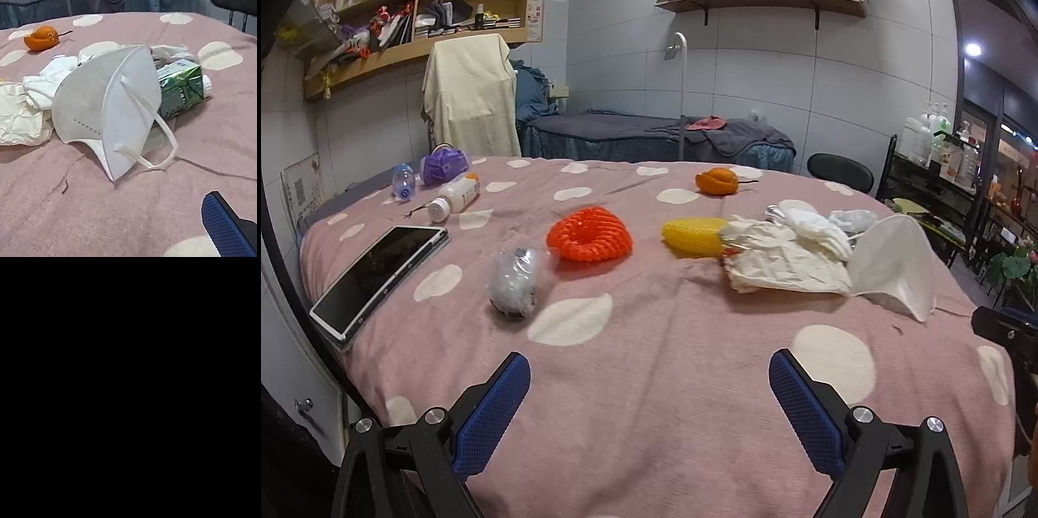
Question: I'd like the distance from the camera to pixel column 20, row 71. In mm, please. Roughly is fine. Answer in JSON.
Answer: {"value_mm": 389}

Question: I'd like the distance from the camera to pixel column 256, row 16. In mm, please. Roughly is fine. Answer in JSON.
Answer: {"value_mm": 937}

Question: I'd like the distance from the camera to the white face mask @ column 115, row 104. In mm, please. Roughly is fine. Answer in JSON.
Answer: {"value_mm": 196}

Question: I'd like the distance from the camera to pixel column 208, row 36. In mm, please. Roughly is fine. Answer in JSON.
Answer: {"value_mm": 398}

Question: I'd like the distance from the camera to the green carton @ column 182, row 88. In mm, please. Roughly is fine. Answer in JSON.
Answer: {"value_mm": 274}

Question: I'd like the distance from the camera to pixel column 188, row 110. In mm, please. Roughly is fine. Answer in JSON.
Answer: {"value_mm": 302}

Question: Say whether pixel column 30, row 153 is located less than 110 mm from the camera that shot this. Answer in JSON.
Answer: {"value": false}

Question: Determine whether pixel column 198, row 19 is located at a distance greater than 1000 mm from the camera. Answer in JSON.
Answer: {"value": false}

